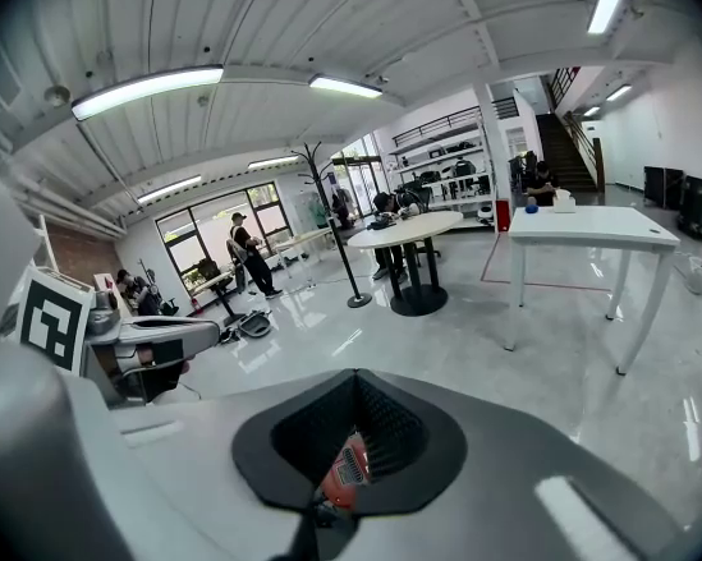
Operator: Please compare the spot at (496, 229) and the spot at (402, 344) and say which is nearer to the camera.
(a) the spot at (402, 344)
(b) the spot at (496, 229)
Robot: (a) the spot at (402, 344)
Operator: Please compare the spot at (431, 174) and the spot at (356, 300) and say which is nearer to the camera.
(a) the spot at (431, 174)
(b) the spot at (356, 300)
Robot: (b) the spot at (356, 300)
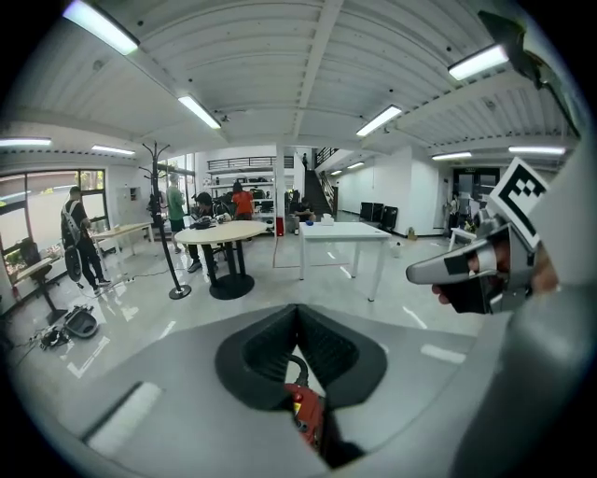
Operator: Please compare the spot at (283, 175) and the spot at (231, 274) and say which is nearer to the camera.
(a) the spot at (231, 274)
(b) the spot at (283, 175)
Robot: (a) the spot at (231, 274)
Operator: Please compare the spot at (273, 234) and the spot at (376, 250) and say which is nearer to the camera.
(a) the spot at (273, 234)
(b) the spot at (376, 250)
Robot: (b) the spot at (376, 250)
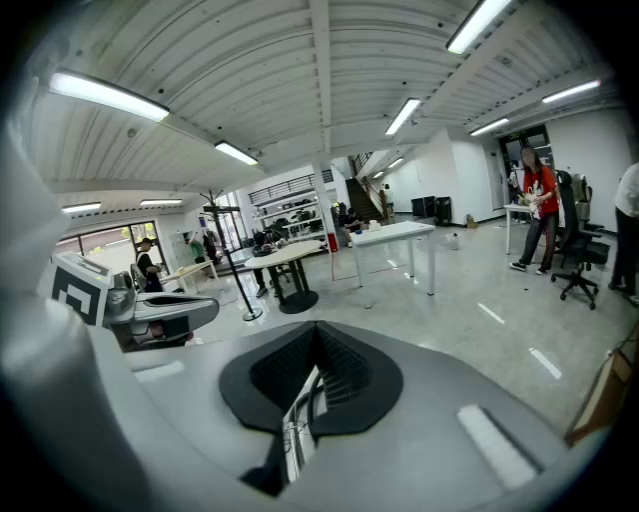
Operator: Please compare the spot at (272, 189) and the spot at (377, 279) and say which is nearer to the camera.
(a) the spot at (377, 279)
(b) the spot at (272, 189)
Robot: (a) the spot at (377, 279)
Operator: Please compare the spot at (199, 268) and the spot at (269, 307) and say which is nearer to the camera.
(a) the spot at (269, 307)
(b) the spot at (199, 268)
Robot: (a) the spot at (269, 307)
